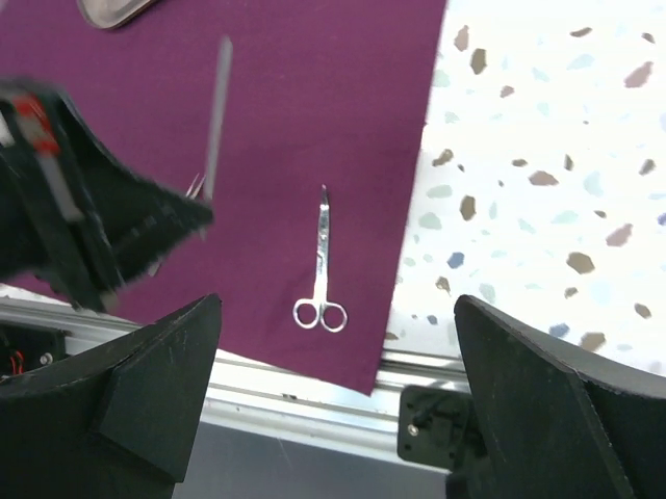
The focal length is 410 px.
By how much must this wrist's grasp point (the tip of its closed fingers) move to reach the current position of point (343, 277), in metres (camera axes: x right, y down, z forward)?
(0.004, 0.002, 0.231)

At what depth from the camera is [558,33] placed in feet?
1.021

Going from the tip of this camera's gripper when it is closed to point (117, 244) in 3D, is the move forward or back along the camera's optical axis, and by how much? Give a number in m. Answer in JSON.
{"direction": "forward", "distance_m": 0.060}

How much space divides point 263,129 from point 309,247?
4.75 inches

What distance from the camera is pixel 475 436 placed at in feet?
1.147

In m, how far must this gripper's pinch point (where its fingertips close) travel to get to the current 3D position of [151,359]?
0.070

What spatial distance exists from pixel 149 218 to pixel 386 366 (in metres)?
0.248

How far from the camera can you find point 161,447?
100mm

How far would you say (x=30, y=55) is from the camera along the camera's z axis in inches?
18.03

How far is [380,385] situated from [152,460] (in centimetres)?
30.7

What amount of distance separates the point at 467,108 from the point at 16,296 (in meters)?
0.571

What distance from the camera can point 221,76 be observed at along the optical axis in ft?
1.295

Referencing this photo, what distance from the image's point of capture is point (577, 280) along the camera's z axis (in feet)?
1.069

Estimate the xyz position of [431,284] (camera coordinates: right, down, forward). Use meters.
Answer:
(0.079, 0.025, 0.360)

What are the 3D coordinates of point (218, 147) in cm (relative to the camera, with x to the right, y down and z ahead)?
(-12.2, -10.8, 40.4)

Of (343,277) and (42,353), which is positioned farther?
(42,353)

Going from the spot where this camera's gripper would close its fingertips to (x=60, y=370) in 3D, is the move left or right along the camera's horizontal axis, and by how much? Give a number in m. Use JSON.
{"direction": "left", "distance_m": 0.053}

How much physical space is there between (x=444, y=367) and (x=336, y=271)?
13.0cm

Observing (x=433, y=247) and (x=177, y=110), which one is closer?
(x=433, y=247)

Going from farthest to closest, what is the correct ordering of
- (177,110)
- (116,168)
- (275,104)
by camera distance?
(177,110), (275,104), (116,168)

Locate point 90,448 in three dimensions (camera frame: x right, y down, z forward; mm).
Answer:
(-45, 34, 72)

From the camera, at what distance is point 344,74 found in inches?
14.20

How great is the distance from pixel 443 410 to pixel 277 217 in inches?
9.16

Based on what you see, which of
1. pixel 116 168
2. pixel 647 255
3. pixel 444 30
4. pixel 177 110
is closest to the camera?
pixel 116 168

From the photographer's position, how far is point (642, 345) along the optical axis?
31.7 cm

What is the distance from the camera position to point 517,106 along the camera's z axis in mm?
325

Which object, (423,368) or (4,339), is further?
(4,339)
